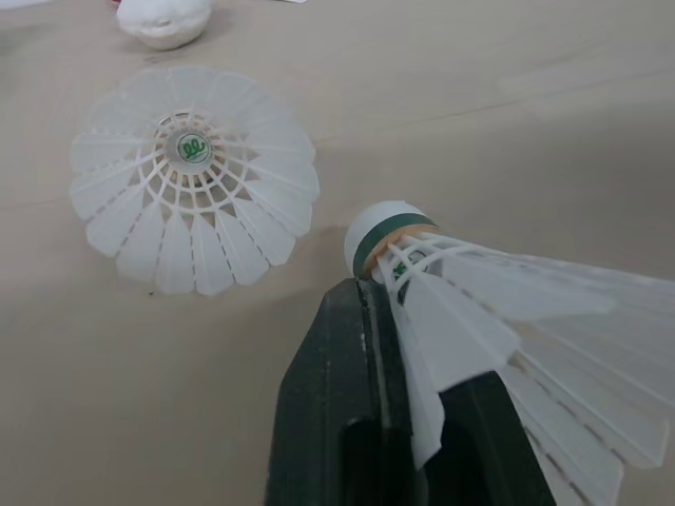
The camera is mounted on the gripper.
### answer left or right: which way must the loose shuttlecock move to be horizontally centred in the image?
Right

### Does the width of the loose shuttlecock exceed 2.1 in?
Yes

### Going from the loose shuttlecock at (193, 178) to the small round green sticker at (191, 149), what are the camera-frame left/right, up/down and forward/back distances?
0.0 in left / 0.4 in up / 0.0 in back

